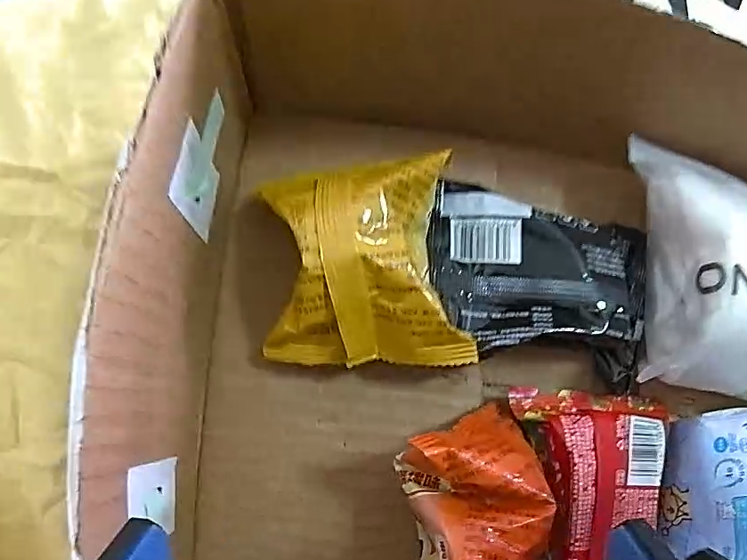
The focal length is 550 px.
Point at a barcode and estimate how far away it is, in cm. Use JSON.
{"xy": [477, 239], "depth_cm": 21.5}
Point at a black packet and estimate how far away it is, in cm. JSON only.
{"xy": [516, 271], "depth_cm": 21.3}
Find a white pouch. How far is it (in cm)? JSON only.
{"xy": [734, 324], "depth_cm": 18.0}
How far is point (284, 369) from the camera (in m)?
0.219
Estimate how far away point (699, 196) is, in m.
0.190
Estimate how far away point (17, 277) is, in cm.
21.4
